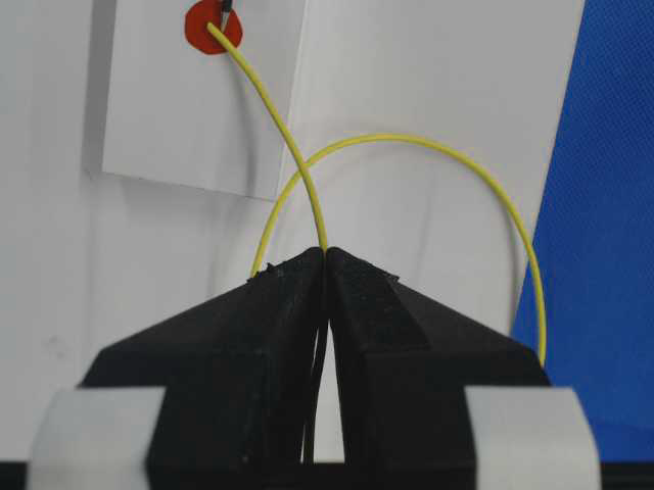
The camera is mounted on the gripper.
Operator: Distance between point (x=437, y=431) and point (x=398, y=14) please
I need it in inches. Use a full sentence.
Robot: A string stretched from point (x=437, y=431) to point (x=398, y=14) would measure 6.7 in.
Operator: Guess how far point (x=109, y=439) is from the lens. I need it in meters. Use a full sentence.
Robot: Point (x=109, y=439) is at a depth of 0.064 m.
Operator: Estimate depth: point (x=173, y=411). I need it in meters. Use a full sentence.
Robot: Point (x=173, y=411) has a depth from the camera of 0.067 m.
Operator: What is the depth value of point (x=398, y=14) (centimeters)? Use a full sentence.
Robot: Seen from the camera, point (x=398, y=14) lies at a depth of 20.9 cm.
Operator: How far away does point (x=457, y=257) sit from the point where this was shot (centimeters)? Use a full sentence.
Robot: Relative to the camera, point (x=457, y=257) sits at a depth of 22.5 cm.
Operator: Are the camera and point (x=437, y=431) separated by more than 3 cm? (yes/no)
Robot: yes
